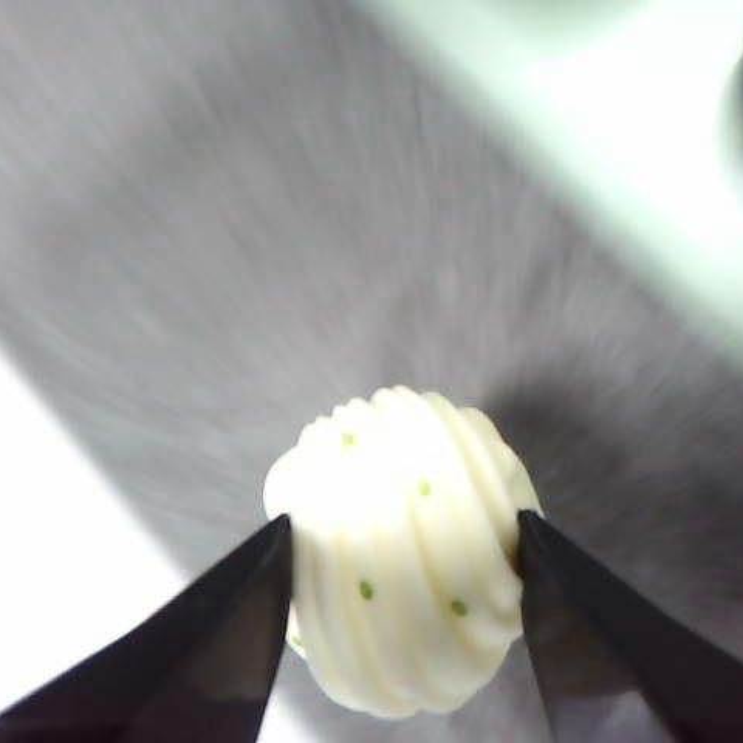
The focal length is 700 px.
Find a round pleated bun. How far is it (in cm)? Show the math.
Position in the image: (398, 542)
Endpoints: (381, 388), (438, 713)
Span in the image = sqrt((438 - 381)**2 + (713 - 388)**2) = 330 px
True span ~ 5.6 cm
Distance from the camera = focal length * true span / span in the image = 700 * 5.6 / 330 = 11.9 cm
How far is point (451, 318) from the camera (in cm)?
19.9
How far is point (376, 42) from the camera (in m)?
0.210
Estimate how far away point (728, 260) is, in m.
0.136
